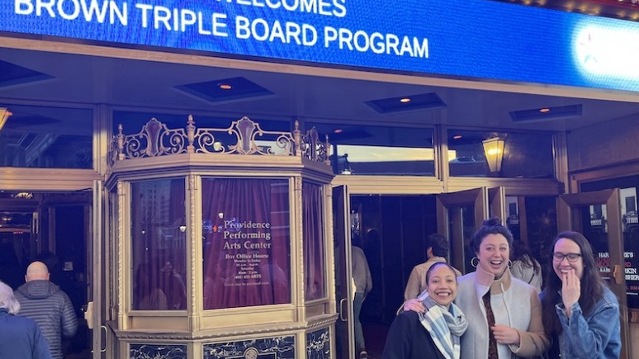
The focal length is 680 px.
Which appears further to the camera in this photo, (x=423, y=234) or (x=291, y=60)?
(x=423, y=234)

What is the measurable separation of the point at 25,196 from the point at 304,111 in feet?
16.4

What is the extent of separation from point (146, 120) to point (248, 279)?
1.91 meters

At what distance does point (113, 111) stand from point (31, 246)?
4650 mm

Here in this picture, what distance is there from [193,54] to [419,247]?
7.27m

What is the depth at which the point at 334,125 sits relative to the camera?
7.17 m

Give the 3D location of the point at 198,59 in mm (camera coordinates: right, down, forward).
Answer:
(-860, -857, 4810)

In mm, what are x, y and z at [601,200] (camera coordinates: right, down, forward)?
(3064, 233, 7428)

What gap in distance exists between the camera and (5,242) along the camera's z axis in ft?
32.3

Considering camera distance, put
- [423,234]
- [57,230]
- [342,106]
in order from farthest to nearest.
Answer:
1. [423,234]
2. [57,230]
3. [342,106]

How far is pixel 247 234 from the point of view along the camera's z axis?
18.2 ft

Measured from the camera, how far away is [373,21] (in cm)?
546

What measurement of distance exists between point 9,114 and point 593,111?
223 inches

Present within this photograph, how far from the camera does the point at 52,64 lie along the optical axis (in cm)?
473

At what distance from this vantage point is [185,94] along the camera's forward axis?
5.91 m

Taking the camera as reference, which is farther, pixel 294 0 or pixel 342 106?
pixel 342 106

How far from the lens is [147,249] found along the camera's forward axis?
5536mm

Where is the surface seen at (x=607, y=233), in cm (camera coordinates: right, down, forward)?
(312, 59, 743)

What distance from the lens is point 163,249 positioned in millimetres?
5478

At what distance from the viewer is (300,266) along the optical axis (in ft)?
18.4

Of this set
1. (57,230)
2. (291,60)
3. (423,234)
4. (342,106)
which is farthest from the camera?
(423,234)

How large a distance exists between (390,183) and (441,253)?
3.09 ft
